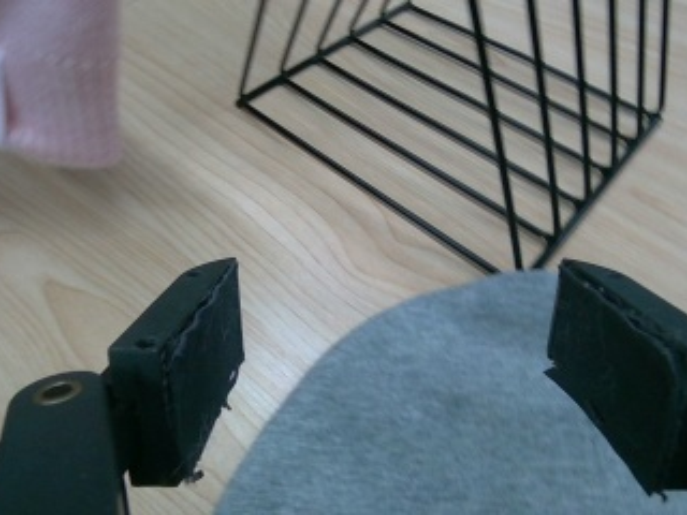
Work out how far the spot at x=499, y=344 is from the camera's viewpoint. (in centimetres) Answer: 18.3
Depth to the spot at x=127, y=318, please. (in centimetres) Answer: 19.8
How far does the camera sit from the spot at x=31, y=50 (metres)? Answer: 0.185
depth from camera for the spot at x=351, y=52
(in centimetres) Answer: 30.7
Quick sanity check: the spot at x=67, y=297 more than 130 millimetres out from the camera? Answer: Yes.
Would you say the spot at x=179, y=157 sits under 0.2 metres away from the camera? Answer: No.
